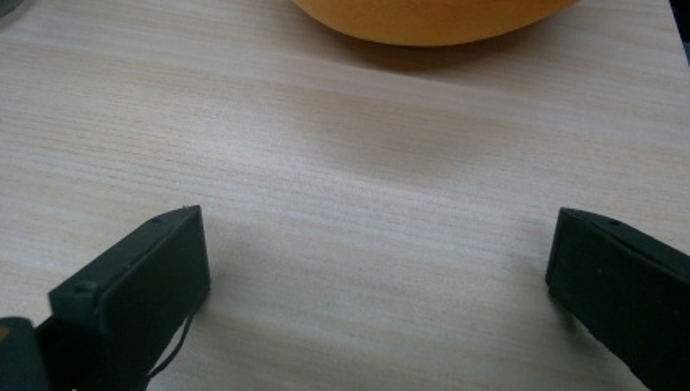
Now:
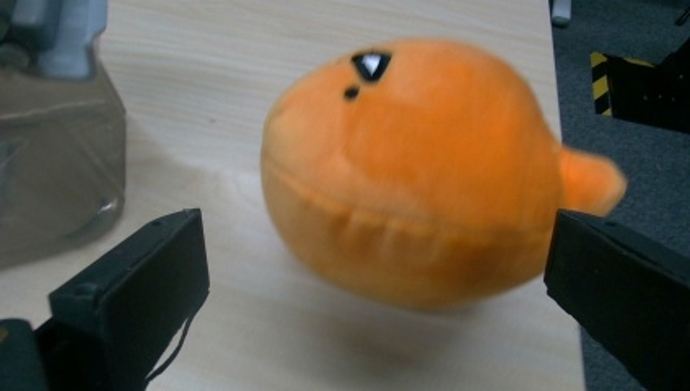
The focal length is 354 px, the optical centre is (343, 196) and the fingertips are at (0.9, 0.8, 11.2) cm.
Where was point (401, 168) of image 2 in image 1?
out of view
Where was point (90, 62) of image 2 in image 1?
out of view
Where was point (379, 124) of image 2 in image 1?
out of view
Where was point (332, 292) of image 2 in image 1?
[326, 63]
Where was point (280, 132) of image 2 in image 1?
out of view
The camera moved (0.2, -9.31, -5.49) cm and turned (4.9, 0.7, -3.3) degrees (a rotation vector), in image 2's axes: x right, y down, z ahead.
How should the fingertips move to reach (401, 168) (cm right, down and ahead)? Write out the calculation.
Match in image 1: out of view, so can't triangulate
Depth ≈ 11.5 cm
Right of the camera = (x - centre x) · depth / focal length = (401 - 343) · 11.5 / 354 = 1.9 cm
Down from the camera = (y - centre y) · depth / focal length = (168 - 196) · 11.5 / 354 = -0.9 cm
From the fingertips = (right, down, depth) - fingertips = (1.9, -0.9, 11.5) - (0.9, 0.8, 11.2) = (1.0, -1.7, 0.3) cm
Between the fingers? maybe
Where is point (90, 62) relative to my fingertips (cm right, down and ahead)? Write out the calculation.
Match in image 1: out of view, so can't triangulate
Depth ≈ 13.7 cm
Right of the camera = (x - centre x) · depth / focal length = (90 - 343) · 13.7 / 354 = -9.8 cm
Down from the camera = (y - centre y) · depth / focal length = (62 - 196) · 13.7 / 354 = -5.2 cm
From the fingertips = (right, down, depth) - fingertips = (-9.8, -5.2, 13.7) - (0.9, 0.8, 11.2) = (-10.7, -6.0, 2.5) cm
Between the fingers? no
